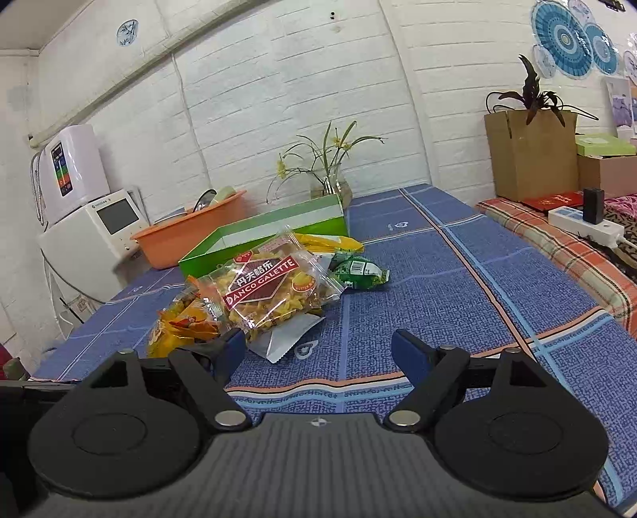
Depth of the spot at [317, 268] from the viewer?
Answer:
~283 mm
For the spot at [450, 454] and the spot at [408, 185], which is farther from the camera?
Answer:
The spot at [408, 185]
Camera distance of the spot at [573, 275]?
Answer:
~363 mm
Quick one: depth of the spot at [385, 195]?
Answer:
~755 mm
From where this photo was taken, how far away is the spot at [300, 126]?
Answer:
~763 mm
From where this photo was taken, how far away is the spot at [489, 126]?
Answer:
~674 mm
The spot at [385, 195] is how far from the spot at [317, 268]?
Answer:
~533 mm
